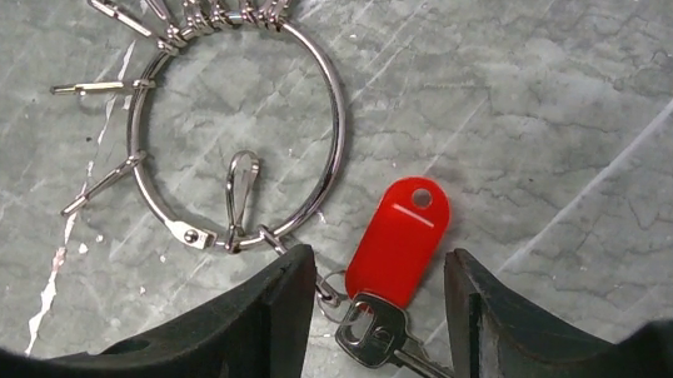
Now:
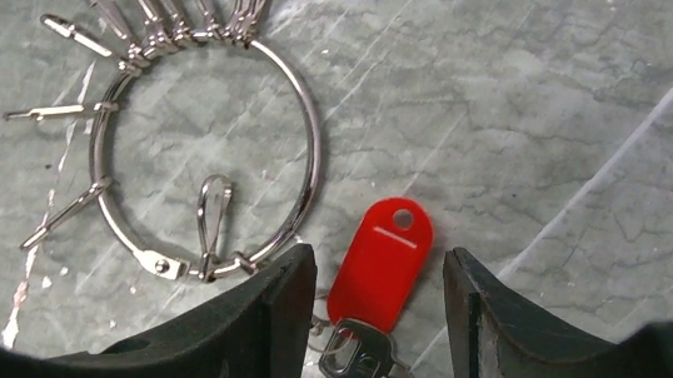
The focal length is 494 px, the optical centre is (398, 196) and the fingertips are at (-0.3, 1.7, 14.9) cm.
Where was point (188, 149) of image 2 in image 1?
[219, 126]
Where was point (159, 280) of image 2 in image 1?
[188, 250]
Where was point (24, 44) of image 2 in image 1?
[71, 23]
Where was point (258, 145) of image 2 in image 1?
[285, 124]
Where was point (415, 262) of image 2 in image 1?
[432, 240]
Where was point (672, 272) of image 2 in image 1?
out of view
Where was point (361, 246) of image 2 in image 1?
[380, 224]
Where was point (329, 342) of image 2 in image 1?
[346, 314]
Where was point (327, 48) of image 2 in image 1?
[354, 32]
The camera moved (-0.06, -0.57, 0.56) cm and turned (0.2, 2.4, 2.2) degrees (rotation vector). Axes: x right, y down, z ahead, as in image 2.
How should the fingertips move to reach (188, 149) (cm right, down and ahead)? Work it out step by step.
In image 1: (219, 126)
Lens distortion: small
Corrected for the turn = (219, 126) rotated by (-0.2, -2.4, -2.2) degrees = (193, 134)
Shift in y = 134 - 149 = -15 px
Pixels from centre = 134 - 196 = -62 px
Depth = (focal length * move down - pixels from centre * move ahead) / shift = (494 * (-0.57) - (-62) * 0.56) / (-15) = (-281.58 - (-34.72)) / (-15) = -246.86 / (-15) = 16.5 cm
Right of the camera = (x - centre x) * depth / focal length = (188 - 398) * 16.5 / 494 = -7.0 cm
Down from the camera = (y - centre y) * depth / focal length = (149 - 196) * 16.5 / 494 = -1.6 cm
Offset = (right, down, depth) - fingertips = (-7.0, -1.6, 16.5) - (-0.3, 1.7, 14.9) = (-6.7, -3.3, 1.6) cm
Between the fingers? no
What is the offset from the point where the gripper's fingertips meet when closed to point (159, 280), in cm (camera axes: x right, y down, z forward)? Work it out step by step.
In image 1: (188, 250)
Lens distortion: small
Corrected for the turn = (188, 250) rotated by (-0.2, -2.4, -2.2) degrees = (165, 261)
Shift in y = 261 - 280 = -19 px
Pixels from centre = 261 - 196 = 65 px
Depth = (focal length * move down - pixels from centre * move ahead) / shift = (494 * (-0.57) - 65 * 0.56) / (-19) = (-281.58 - 36.4) / (-19) = -317.98 / (-19) = 16.7 cm
Right of the camera = (x - centre x) * depth / focal length = (159 - 398) * 16.7 / 494 = -8.1 cm
Down from the camera = (y - centre y) * depth / focal length = (280 - 196) * 16.7 / 494 = 2.8 cm
Offset = (right, down, depth) - fingertips = (-8.1, 2.8, 16.7) - (-0.3, 1.7, 14.9) = (-7.8, 1.1, 1.8) cm
Between the fingers? no
